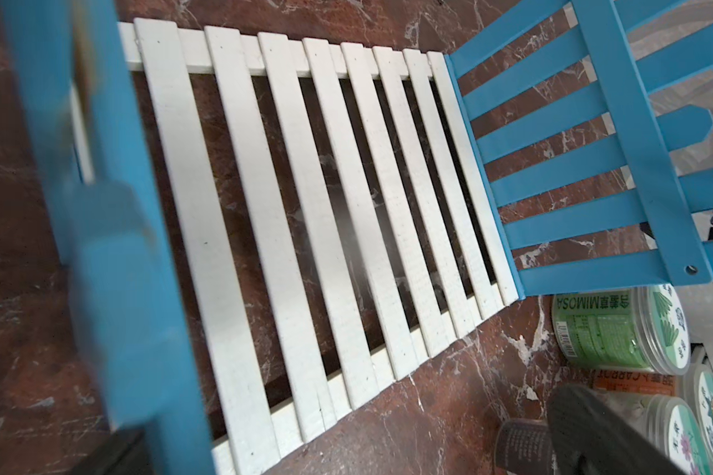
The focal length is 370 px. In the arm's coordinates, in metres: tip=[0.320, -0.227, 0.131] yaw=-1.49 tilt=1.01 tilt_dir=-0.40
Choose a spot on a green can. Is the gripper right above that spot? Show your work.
Green can: at (620, 329)
Spot straight below the gripper: (241, 384)
Error right in the picture ≈ 0.306 m
Error up in the picture ≈ 0.029 m
Picture right, in the arm's axes = (cos(yaw), sin(yaw)) = (cos(-1.49), sin(-1.49)) = (0.081, -0.997)
Picture up, in the arm's axes = (-sin(yaw), cos(yaw)) = (0.997, 0.081)
Move = error right × picture right + error up × picture up = 0.306 × (0.081, -0.997) + 0.029 × (0.997, 0.081) = (0.054, -0.303) m
Target = tip + move = (0.320, -0.227) + (0.054, -0.303) = (0.374, -0.530) m
Distance to move = √(0.054² + (-0.303)²) = 0.308 m
Lined up (within 0.02 m)? 0.308 ≥ 0.02, so no
